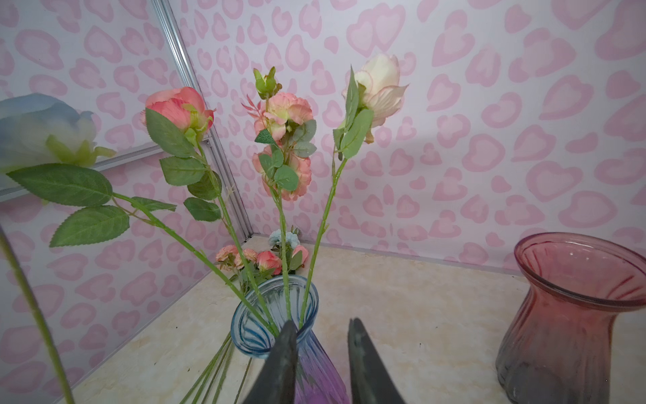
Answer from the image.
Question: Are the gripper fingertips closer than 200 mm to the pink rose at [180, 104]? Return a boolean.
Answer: False

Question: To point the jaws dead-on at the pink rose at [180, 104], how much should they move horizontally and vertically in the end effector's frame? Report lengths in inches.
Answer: 6.7 in left, 2.5 in up.

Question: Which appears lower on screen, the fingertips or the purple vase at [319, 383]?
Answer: The purple vase at [319, 383].

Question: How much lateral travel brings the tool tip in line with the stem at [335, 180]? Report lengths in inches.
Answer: 0.7 in right.

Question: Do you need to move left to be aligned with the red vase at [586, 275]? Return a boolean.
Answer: False

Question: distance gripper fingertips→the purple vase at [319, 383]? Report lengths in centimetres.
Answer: 25.3 cm.

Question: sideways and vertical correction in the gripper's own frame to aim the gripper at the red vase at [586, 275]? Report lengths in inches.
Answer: 11.2 in right, 3.3 in down.

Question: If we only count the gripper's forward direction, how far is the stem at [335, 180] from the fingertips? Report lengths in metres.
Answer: 0.168 m.

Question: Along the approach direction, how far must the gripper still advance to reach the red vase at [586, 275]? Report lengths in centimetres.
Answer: 11.7 cm.

